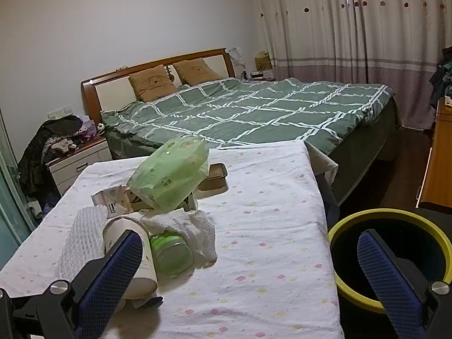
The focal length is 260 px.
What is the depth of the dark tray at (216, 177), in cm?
57.0
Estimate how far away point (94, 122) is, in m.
2.194
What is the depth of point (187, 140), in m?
0.450
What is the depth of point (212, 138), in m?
1.418
